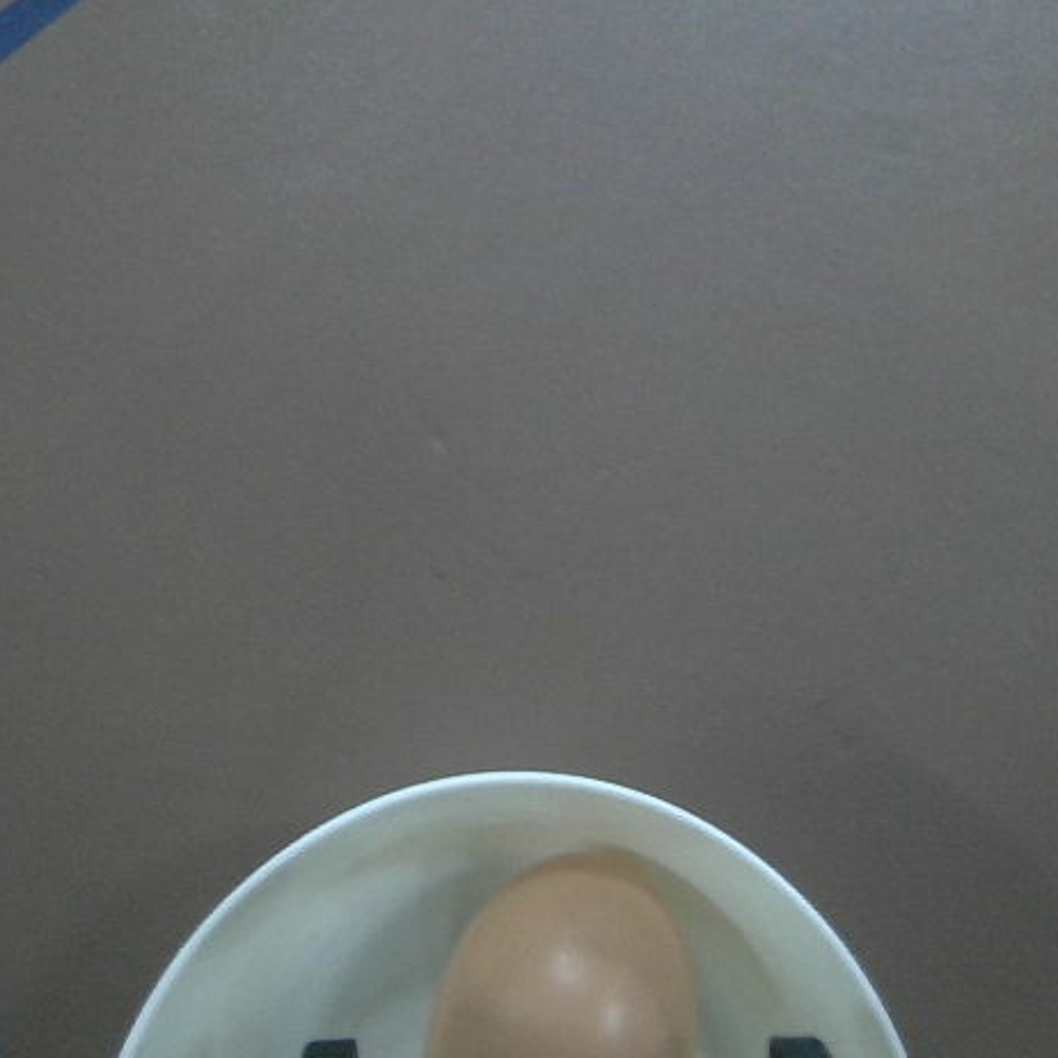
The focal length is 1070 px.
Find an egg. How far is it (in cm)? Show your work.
Position in the image: (571, 967)
Endpoints: (452, 956), (690, 956)
Size in the image = 690 - 452 = 238 px
True size ~ 3.9 cm
Depth = focal length * true size / size in the image = 1070 * 3.9 / 238 = 17.5 cm
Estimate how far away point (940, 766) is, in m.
0.217
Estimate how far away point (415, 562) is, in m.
0.218
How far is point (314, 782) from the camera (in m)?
0.205
